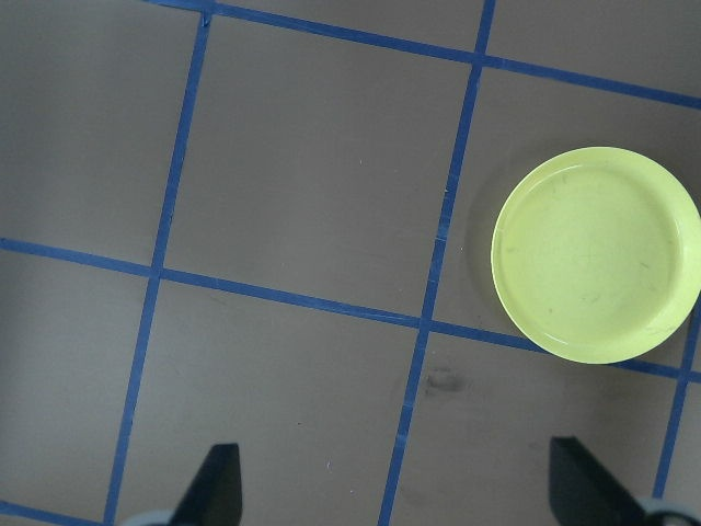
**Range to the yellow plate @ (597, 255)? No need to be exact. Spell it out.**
Forty-five centimetres.

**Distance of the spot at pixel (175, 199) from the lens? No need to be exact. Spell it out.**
Forty-five centimetres.

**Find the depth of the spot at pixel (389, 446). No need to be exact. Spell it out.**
Forty-five centimetres.

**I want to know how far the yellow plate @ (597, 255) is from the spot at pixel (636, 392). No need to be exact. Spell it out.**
Thirteen centimetres.

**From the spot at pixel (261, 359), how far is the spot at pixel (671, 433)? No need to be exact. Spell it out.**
Thirty-eight centimetres.

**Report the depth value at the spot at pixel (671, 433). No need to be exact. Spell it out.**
Forty-five centimetres.

